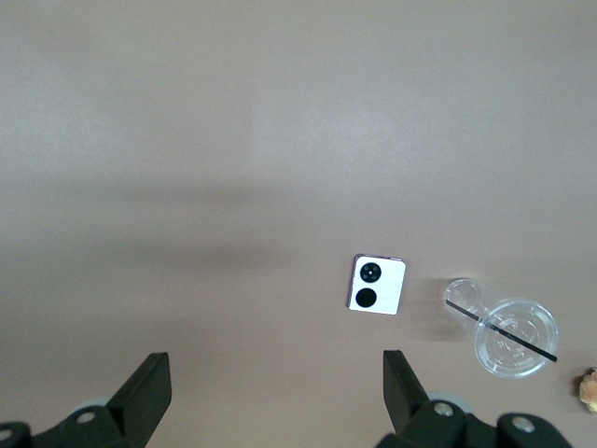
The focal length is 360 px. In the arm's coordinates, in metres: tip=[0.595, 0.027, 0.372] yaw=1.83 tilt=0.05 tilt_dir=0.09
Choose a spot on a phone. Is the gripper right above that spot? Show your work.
Phone: pixel (383, 286)
Spot straight below the gripper: (292, 224)
Offset right in the image ≈ 0.135 m
Offset up in the image ≈ -0.094 m
Image right, in the arm's axes = (cos(yaw), sin(yaw)) = (cos(1.83), sin(1.83)) = (-0.256, 0.967)
Image up, in the arm's axes = (-sin(yaw), cos(yaw)) = (-0.967, -0.256)
Move = offset right · image right + offset up · image up = 0.135 · (-0.256, 0.967) + (-0.094) · (-0.967, -0.256) = (0.056, 0.155) m
Target = tip + move = (0.595, 0.027) + (0.056, 0.155) = (0.651, 0.182) m
Length of the move = √(0.056² + 0.155²) = 0.165 m
Lined up (within 0.02 m)? 0.165 ≥ 0.02, so no
